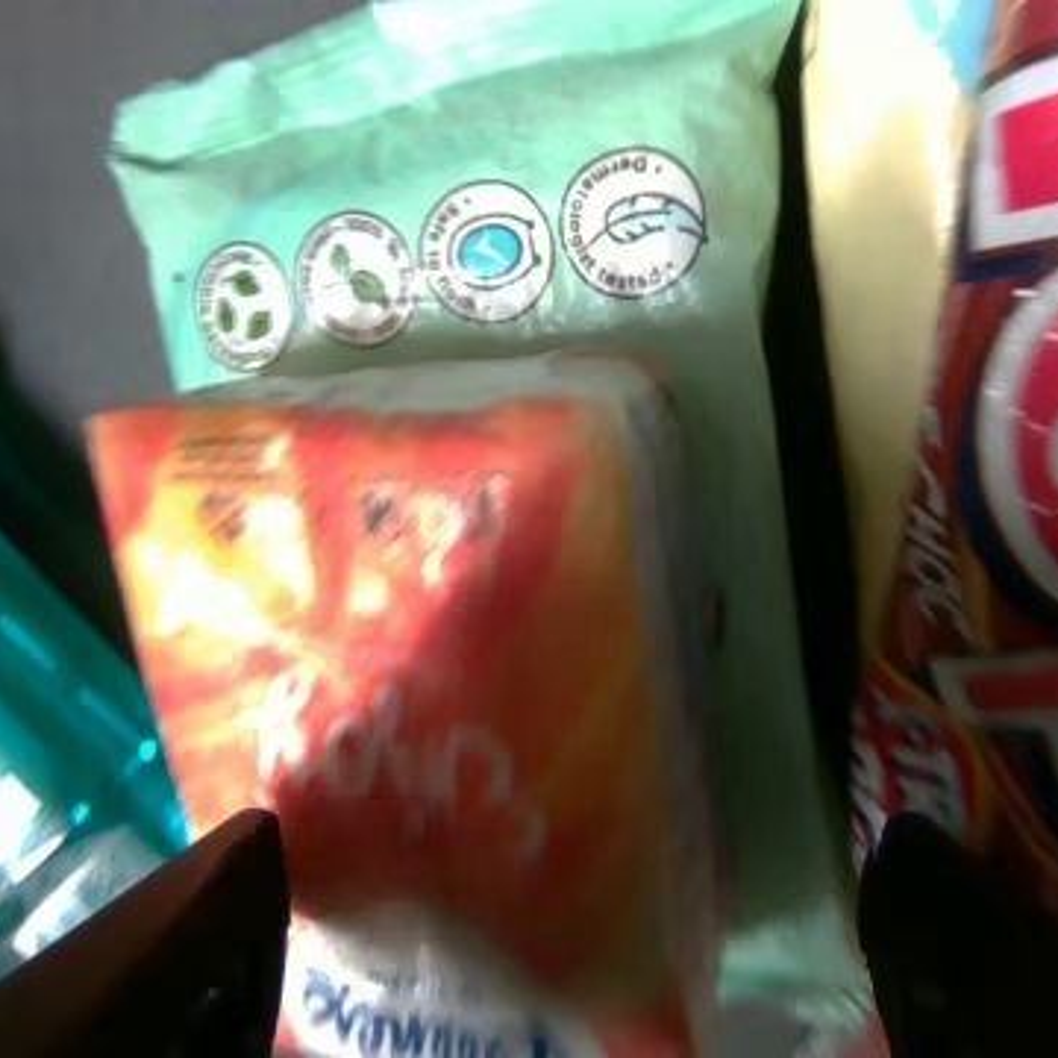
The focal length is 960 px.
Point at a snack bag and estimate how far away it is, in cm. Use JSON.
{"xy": [395, 530], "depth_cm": 8.1}
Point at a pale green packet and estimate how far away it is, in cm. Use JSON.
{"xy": [459, 180], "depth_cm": 9.9}
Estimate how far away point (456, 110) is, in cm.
10.1
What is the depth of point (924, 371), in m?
0.09
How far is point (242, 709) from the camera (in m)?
0.09
